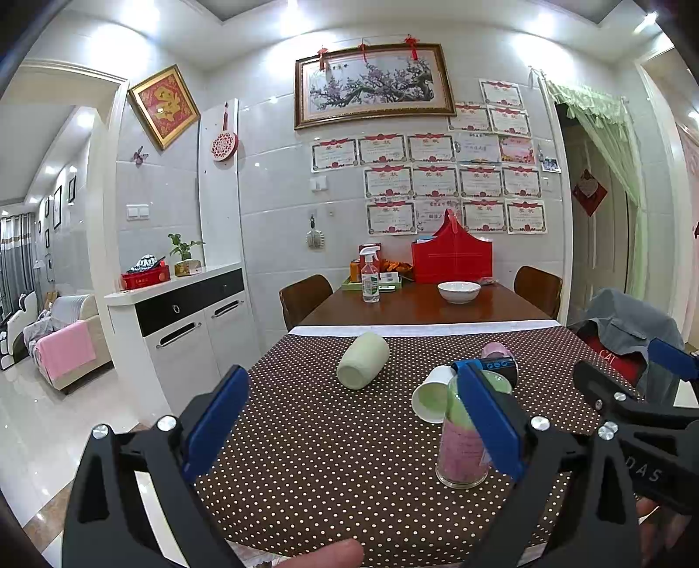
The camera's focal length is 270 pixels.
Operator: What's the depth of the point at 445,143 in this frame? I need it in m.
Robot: Estimated at 1.32m.
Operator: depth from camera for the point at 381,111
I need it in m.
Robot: Looks like 1.32m.
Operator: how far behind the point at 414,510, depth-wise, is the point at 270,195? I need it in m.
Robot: That's about 1.37m.
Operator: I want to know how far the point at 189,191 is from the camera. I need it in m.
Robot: Around 1.55m.
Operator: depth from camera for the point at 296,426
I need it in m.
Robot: That's 0.38m.
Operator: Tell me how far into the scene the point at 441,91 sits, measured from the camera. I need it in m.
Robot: 1.22m from the camera.
